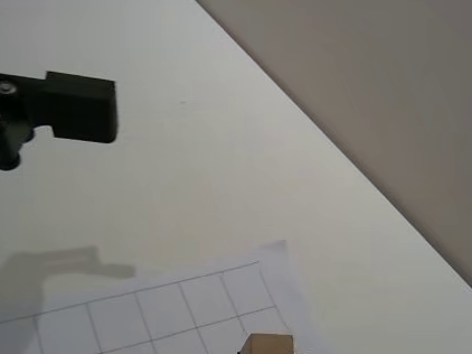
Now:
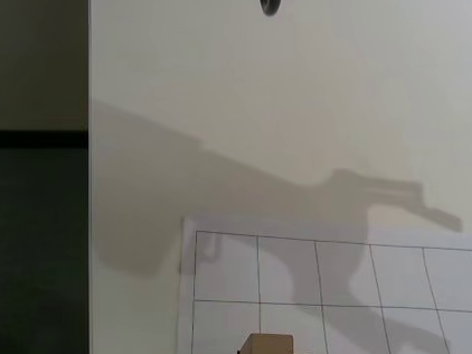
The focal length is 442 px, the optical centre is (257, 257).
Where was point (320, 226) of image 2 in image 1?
out of view
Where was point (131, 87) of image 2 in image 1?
out of view
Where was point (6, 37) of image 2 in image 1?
out of view
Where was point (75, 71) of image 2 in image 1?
out of view
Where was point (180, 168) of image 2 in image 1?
out of view
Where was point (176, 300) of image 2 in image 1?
out of view
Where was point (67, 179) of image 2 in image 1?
out of view
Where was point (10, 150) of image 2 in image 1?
out of view
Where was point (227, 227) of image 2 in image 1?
out of view
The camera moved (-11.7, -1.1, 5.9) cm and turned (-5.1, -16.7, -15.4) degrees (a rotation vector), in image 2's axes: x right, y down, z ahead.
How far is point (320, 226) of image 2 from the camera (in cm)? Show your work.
Same point in image 1: out of view, so can't triangulate
Depth by eye ~ 25.0 cm
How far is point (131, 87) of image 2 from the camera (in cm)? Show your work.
Same point in image 1: out of view, so can't triangulate
Depth by eye ~ 28.2 cm
